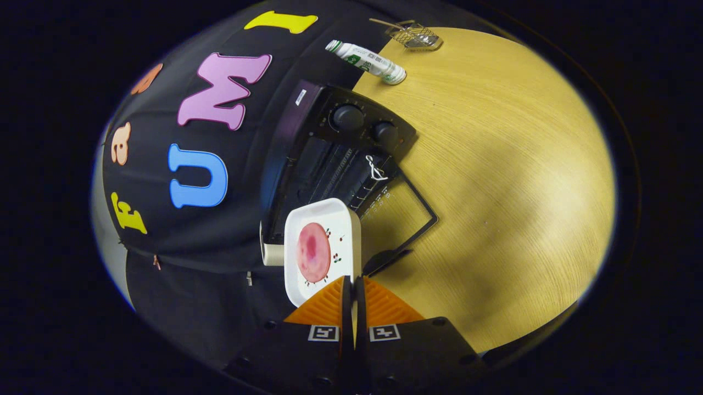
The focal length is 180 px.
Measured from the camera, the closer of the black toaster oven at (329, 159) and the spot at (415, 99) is the spot at (415, 99).
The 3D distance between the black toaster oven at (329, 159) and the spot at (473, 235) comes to 13 in.
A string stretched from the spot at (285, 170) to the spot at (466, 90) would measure 13 in.
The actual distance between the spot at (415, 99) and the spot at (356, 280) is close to 14 in.
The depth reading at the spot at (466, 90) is 8 in.
